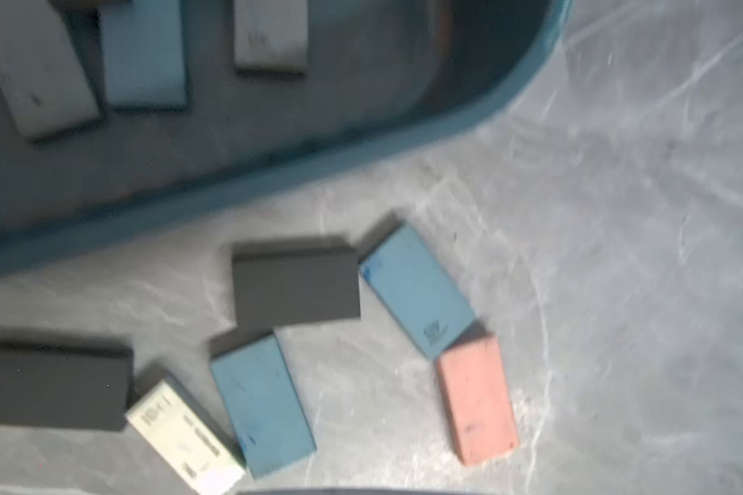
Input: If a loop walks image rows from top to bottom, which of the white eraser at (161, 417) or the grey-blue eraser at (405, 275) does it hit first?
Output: The grey-blue eraser
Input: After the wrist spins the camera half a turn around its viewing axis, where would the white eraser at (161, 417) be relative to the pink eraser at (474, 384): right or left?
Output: Right
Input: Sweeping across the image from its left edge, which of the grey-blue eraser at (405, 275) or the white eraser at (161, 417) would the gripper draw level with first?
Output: The white eraser
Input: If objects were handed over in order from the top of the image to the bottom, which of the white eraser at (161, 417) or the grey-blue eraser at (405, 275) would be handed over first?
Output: The grey-blue eraser
